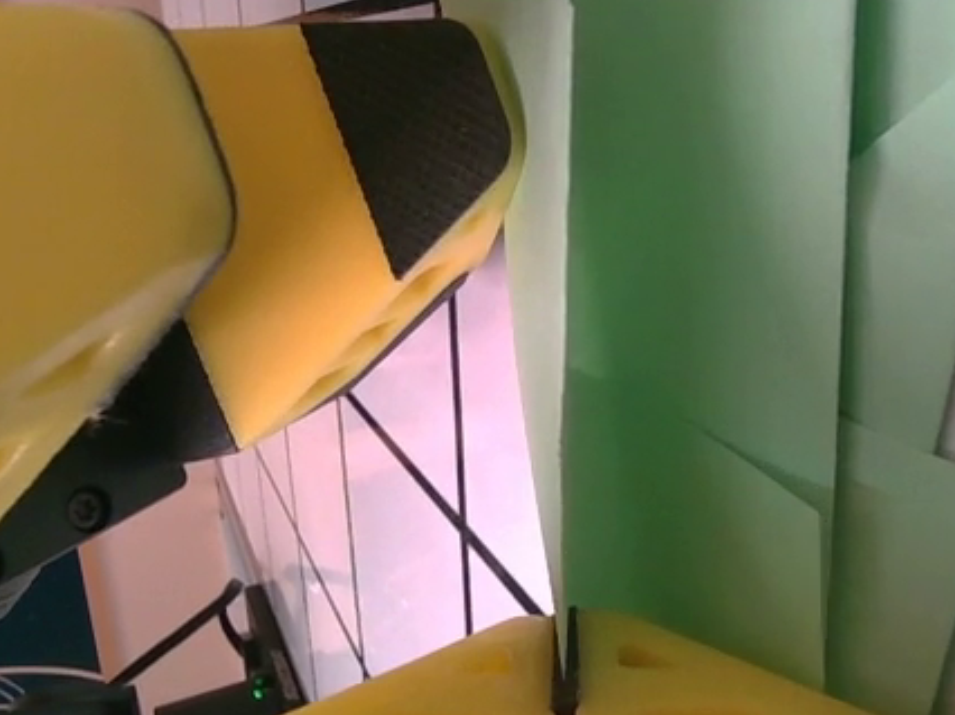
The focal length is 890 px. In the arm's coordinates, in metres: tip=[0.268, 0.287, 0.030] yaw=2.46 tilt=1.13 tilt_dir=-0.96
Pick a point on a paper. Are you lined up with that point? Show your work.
Paper: pixel (911, 516)
Spot straight below the gripper: (689, 625)
Offset right in the image ≈ 0.027 m
Offset up in the image ≈ 0.023 m
Image right, in the arm's axes = (cos(yaw), sin(yaw)) = (cos(2.46), sin(2.46)) = (-0.777, 0.630)
Image up, in the arm's axes = (-sin(yaw), cos(yaw)) = (-0.630, -0.777)
Move = offset right × image right + offset up × image up = 0.027 × (-0.777, 0.630) + 0.023 × (-0.630, -0.777) = (-0.035, -0.001) m
Target = tip + move = (0.268, 0.287) + (-0.035, -0.001) = (0.233, 0.286) m
Length of the move = √((-0.035)² + (-0.001)²) = 0.035 m
Lined up (within 0.02 m)? 0.035 ≥ 0.02, so no
